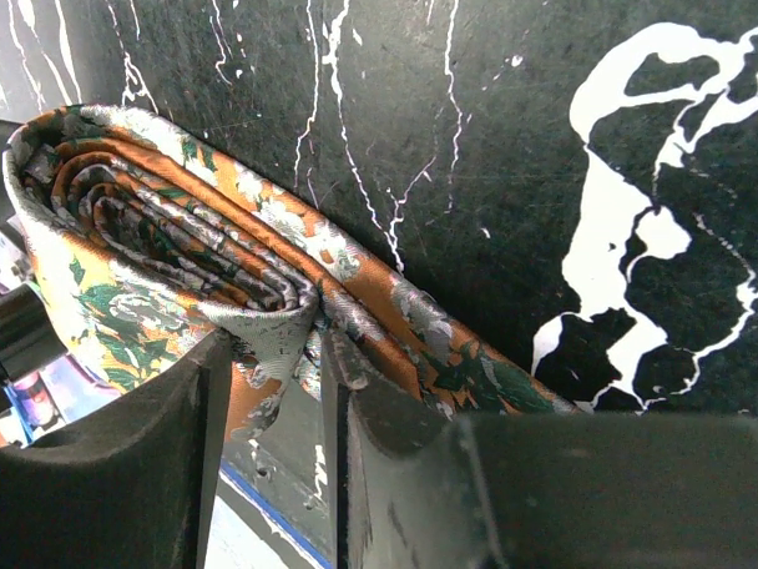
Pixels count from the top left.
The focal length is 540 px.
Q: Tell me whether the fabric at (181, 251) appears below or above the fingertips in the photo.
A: above
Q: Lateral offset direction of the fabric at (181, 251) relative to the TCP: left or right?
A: left
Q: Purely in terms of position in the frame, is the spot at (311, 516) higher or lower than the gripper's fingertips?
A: lower
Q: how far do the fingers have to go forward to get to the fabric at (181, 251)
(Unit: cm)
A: approximately 2.9 centimetres
